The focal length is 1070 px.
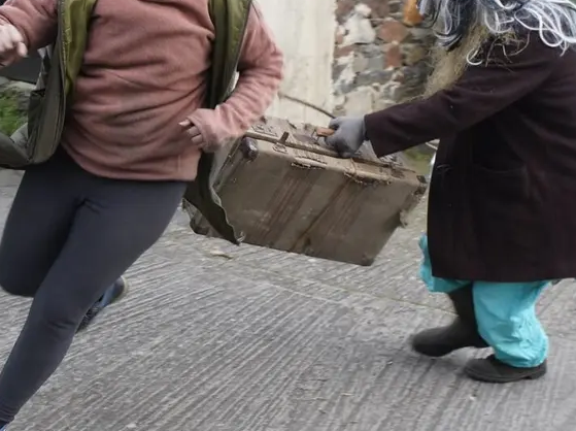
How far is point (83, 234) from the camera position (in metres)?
2.62

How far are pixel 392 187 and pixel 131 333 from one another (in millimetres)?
1121

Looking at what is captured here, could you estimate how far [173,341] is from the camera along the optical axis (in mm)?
3754

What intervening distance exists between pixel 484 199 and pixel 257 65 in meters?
0.95

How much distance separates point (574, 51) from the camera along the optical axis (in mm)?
3226

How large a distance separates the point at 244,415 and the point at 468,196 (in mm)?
955

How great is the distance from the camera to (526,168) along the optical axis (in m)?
3.27

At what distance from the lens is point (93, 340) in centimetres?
371

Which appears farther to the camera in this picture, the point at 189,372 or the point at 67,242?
the point at 189,372

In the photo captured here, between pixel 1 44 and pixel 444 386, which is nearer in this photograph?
pixel 1 44

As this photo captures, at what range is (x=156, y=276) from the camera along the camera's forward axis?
4421 mm

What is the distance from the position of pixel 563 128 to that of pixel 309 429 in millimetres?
1174

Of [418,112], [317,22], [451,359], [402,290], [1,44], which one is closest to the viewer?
[1,44]

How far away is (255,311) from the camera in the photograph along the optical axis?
13.5 feet

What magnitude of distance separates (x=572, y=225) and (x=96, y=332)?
1.65m

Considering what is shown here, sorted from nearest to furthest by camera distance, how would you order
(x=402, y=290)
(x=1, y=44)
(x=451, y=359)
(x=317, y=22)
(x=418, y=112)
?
1. (x=1, y=44)
2. (x=418, y=112)
3. (x=451, y=359)
4. (x=402, y=290)
5. (x=317, y=22)

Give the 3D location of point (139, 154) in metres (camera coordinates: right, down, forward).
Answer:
(-0.37, -0.15, 2.64)

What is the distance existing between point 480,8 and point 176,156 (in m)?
1.05

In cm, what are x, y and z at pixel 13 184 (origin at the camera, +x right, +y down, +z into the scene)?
(-145, -16, 562)

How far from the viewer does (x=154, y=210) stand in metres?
2.68

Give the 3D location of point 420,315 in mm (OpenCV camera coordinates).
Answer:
(511, 382, 4211)

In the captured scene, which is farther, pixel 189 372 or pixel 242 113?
pixel 189 372

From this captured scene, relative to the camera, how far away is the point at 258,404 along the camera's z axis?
3.34 metres
